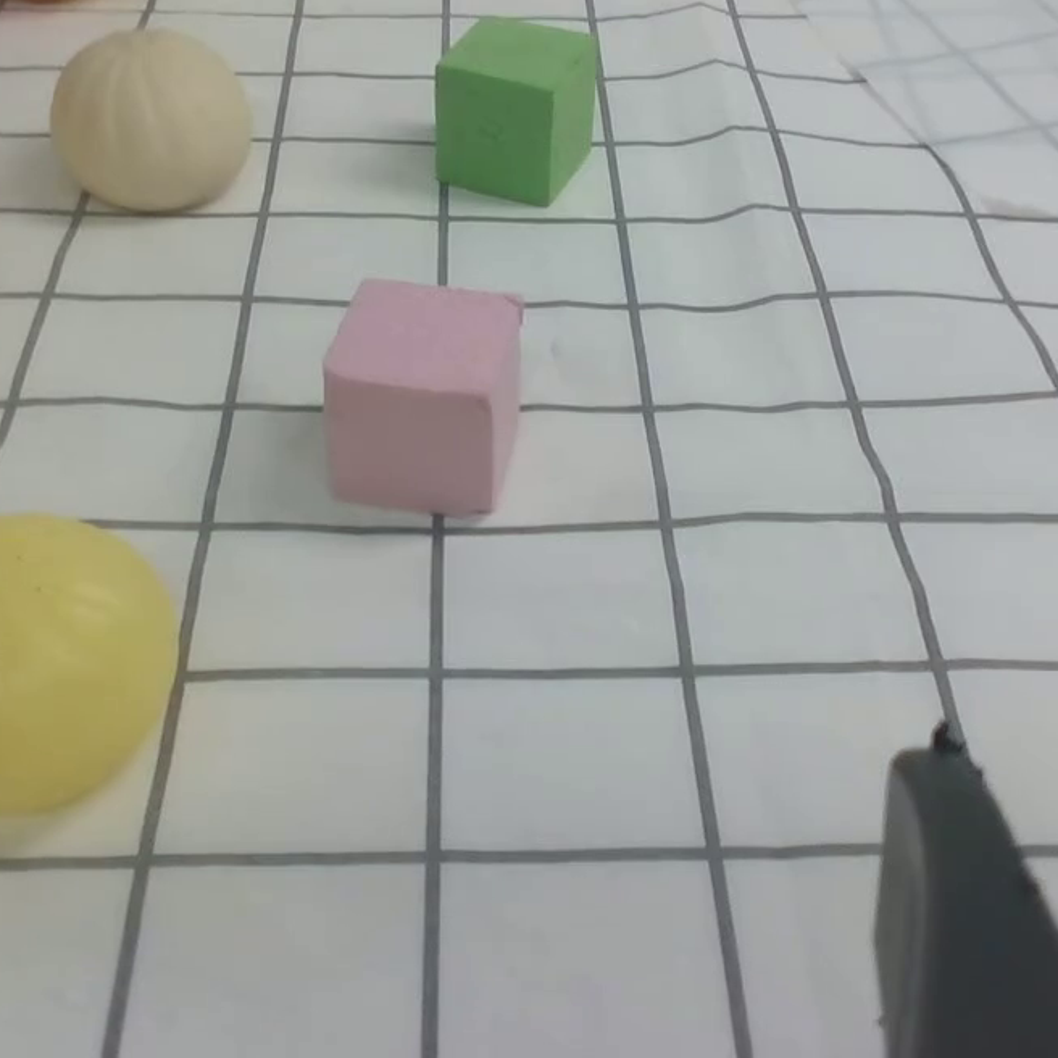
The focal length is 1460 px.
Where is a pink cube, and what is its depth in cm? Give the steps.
Position in the image: (423, 354)
Endpoints: (407, 508), (433, 287)
Apparent size = sqrt((433 - 407)^2 + (508 - 287)^2) = 223 px
True size: about 4.7 cm
Distance from the camera = focal length * true size / apparent size = 1460 * 4.7 / 223 = 30.8 cm
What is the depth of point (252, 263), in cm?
37.6
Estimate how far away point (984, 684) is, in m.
0.278
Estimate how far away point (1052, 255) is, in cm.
38.6
